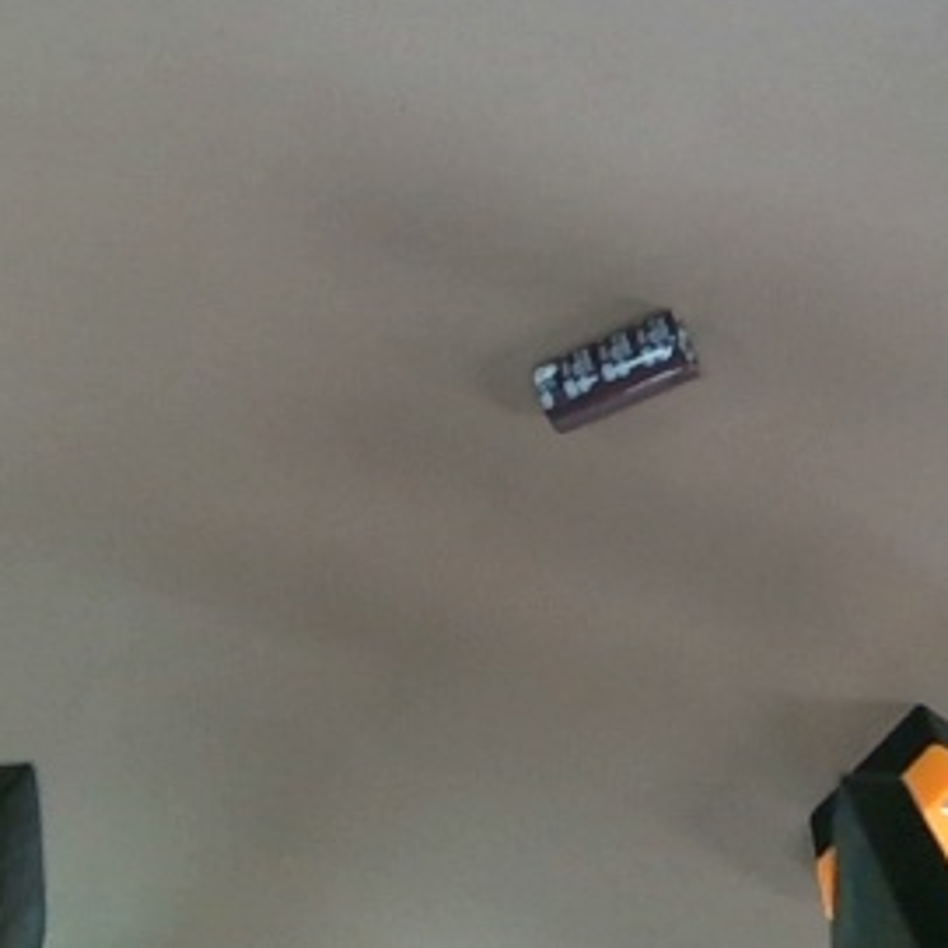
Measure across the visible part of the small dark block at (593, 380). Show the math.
True size ≈ 6.3 cm
Edge pixels: (539, 405), (686, 340)
Apparent size = √((686 - 539)² + (405 - 340)²) = 161 px
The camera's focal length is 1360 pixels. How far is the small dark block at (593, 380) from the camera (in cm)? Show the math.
Distance = focal length · true size / apparent size = 1360 · 6.3 / 161 = 53.2 cm
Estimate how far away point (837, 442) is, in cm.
55.7
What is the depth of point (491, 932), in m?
0.633
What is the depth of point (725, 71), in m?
0.523
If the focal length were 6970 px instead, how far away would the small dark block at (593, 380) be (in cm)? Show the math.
Distance = focal length · true size / apparent size = 6970 · 6.3 / 161 = 272.7 cm
